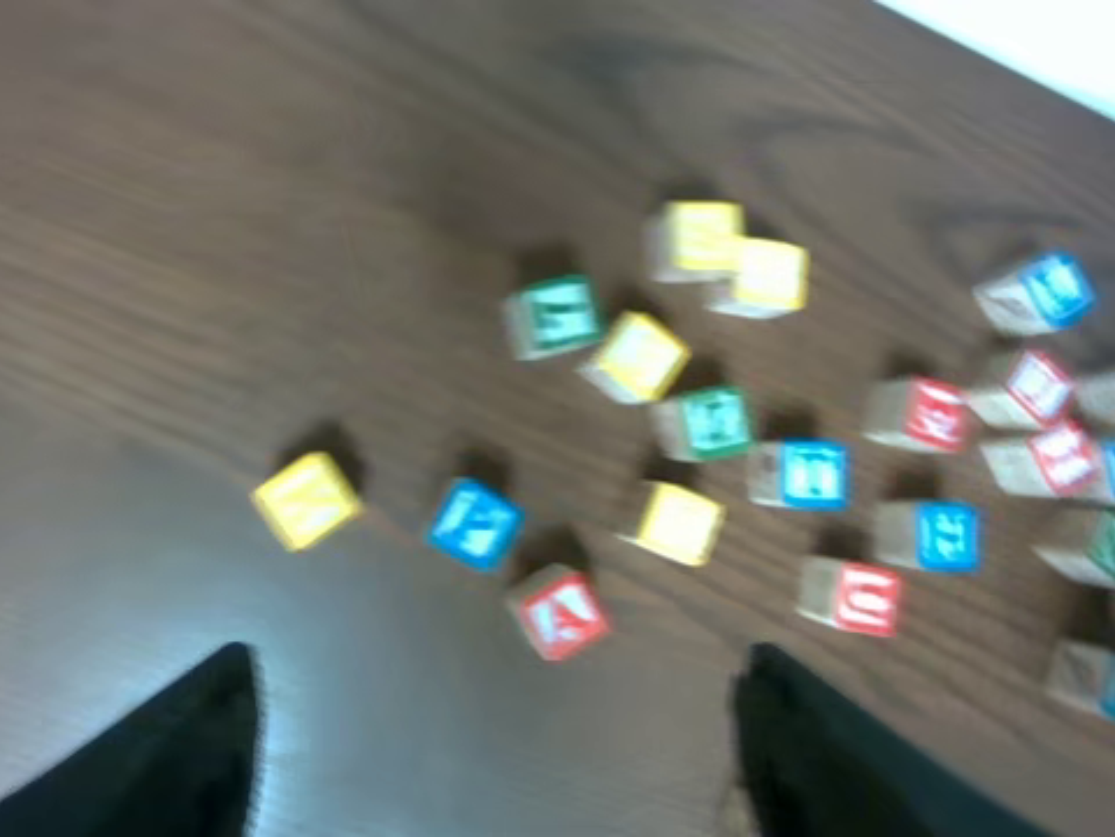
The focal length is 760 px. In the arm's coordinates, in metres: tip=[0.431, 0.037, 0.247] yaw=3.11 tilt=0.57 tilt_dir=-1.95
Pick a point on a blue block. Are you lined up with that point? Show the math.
Blue block: pixel (475, 526)
Spot straight below the gripper: (372, 534)
Error right in the image ≈ 0.042 m
Error up in the image ≈ 0.005 m
Image right, in the arm's axes = (cos(yaw), sin(yaw)) = (cos(3.11), sin(3.11)) = (-1.000, 0.032)
Image up, in the arm's axes = (-sin(yaw), cos(yaw)) = (-0.032, -1.000)
Move = error right · image right + error up · image up = 0.042 · (-1.000, 0.032) + 0.005 · (-0.032, -1.000) = (-0.042, -0.004) m
New position = tip + move = (0.431, 0.037) + (-0.042, -0.004) = (0.389, 0.033) m
Length of the move = √((-0.042)² + (-0.004)²) = 0.042 m
Lined up (within 0.02 m)? 0.042 ≥ 0.02, so no
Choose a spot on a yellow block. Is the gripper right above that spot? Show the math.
Yellow block: pixel (681, 519)
Spot straight below the gripper: (372, 534)
Error right in the image ≈ 0.136 m
Error up in the image ≈ 0.008 m
Image right, in the arm's axes = (cos(yaw), sin(yaw)) = (cos(3.11), sin(3.11)) = (-1.000, 0.032)
Image up, in the arm's axes = (-sin(yaw), cos(yaw)) = (-0.032, -1.000)
Move = error right · image right + error up · image up = 0.136 · (-1.000, 0.032) + 0.008 · (-0.032, -1.000) = (-0.136, -0.004) m
New position = tip + move = (0.431, 0.037) + (-0.136, -0.004) = (0.295, 0.033) m
Length of the move = √((-0.136)² + (-0.004)²) = 0.136 m
Lined up (within 0.02 m)? 0.136 ≥ 0.02, so no
